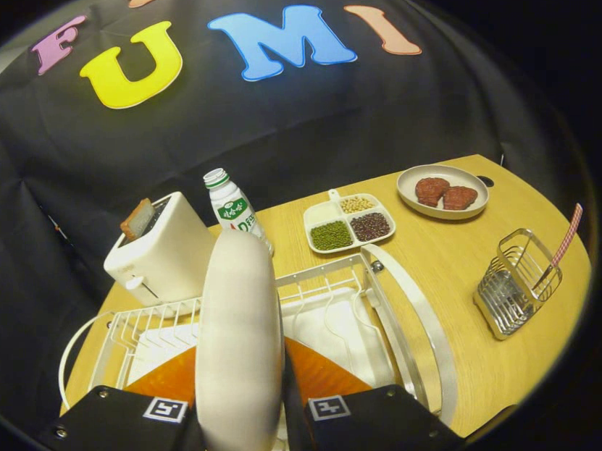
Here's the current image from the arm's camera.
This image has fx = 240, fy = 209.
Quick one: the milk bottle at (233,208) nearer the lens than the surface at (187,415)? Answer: no
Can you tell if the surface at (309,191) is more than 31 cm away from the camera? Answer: yes
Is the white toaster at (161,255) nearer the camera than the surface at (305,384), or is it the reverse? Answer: the surface at (305,384)
